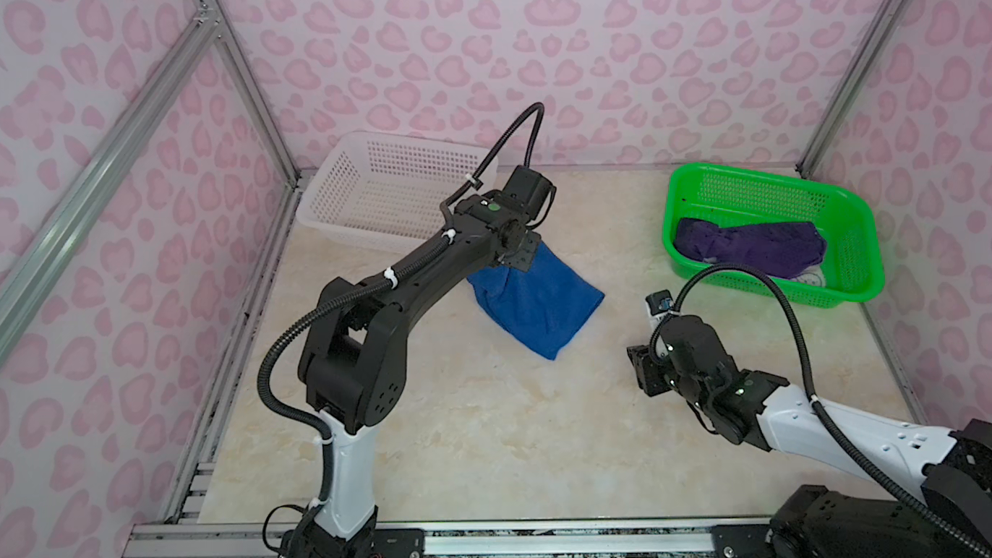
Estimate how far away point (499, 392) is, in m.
0.908
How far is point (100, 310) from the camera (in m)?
0.734
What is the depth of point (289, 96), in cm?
111.0
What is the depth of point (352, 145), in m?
1.160
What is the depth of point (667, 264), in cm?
105.7
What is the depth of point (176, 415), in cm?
88.0
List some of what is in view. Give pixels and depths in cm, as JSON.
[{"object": "left diagonal aluminium strut", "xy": [191, 40], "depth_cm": 88.1}]
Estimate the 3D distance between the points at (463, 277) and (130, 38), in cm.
61.9
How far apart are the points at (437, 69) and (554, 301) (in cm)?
50.7
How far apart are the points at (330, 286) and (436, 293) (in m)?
0.110
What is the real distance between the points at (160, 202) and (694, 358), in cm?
82.8
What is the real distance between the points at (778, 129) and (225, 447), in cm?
122.2
